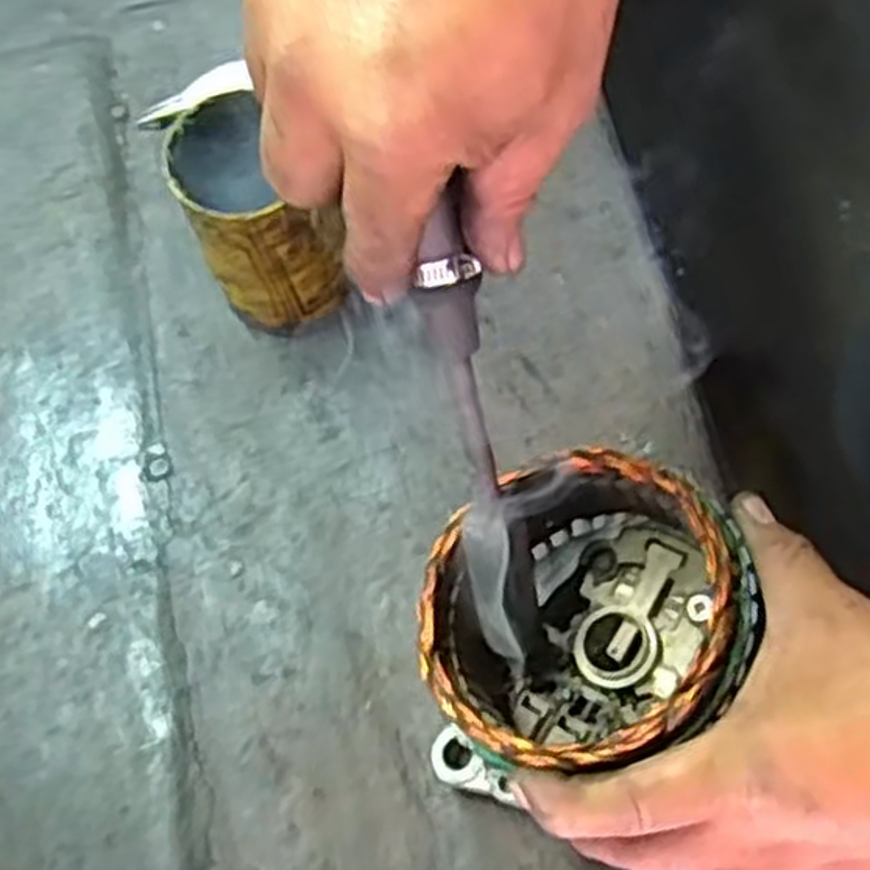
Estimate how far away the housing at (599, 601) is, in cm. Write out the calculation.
Opposite edges: (591, 447), (591, 773)
Real span ≈ 13.6 cm
Span in the image = 773 − 447 = 326 px
Focal length ≈ 1080 px
Distance from the camera = focal length × real span ÷ span in the image = 1080 × 13.6 ÷ 326 = 45.1 cm
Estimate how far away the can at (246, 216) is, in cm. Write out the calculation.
Opposite edges: (198, 103), (323, 317)
Real span ≈ 12.7 cm
Span in the image = √((323 − 198)² + (317 − 103)²) = 248 px
Distance from the camera = focal length × real span ÷ span in the image = 1080 × 12.7 ÷ 248 = 55.3 cm
